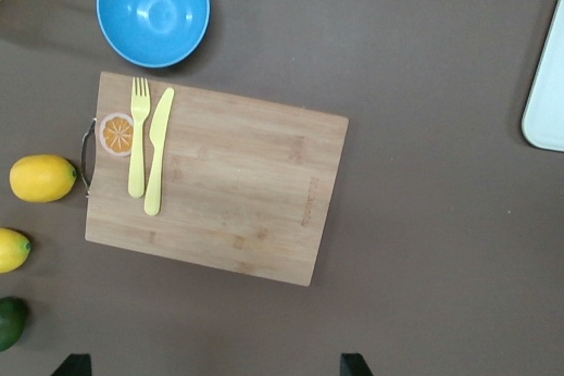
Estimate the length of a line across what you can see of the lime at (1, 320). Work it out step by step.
Real size ≈ 7.7 cm
Opposite edges: (1, 298), (1, 351)
Size in the image = 351 - 298 = 53 px
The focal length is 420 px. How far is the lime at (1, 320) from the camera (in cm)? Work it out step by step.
Distance = focal length · real size / size in the image = 420 · 7.7 / 53 = 61.0 cm
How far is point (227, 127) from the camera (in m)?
0.555
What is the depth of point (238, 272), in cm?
60.3
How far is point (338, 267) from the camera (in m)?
0.596
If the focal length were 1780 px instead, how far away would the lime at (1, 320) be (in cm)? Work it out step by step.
Distance = focal length · real size / size in the image = 1780 · 7.7 / 53 = 258.6 cm
